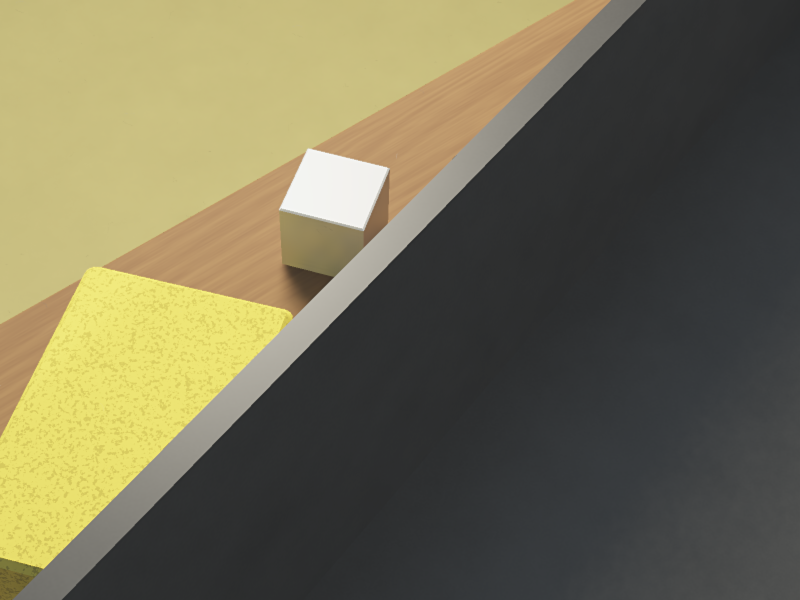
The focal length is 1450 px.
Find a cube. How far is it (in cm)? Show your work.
Position in the image: (332, 211)
Edges: (319, 272), (347, 158)
Span in the image = sqrt((347 - 319)^2 + (272 - 158)^2) = 117 px
Real span ≈ 3.9 cm
Distance = focal length * real span / span in the image = 1450 * 3.9 / 117 = 48.3 cm
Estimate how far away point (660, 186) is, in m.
0.51
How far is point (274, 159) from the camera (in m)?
1.34
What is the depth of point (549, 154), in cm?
39.6
